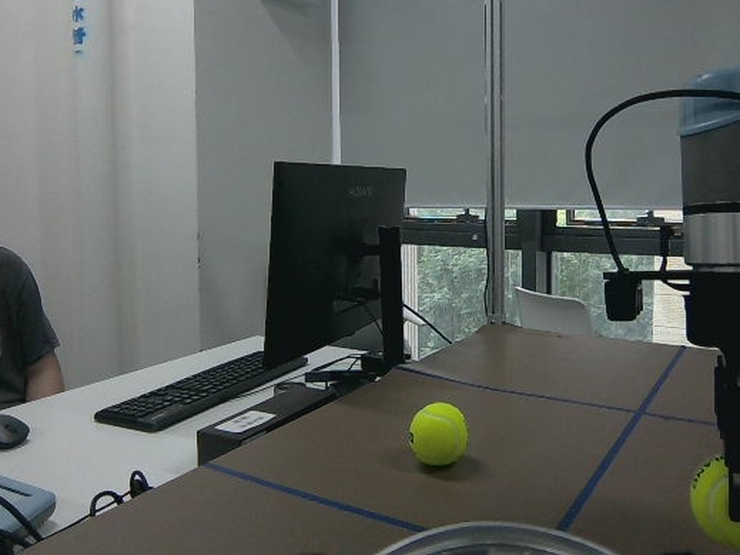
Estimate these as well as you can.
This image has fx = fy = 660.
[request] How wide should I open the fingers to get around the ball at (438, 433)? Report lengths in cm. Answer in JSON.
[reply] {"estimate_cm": 6.3}
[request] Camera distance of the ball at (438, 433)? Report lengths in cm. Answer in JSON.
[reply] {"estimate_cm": 71.6}
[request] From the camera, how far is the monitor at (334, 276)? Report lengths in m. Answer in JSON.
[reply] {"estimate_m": 1.145}
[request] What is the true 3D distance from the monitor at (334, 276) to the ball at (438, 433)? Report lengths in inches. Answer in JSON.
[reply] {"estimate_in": 19.1}
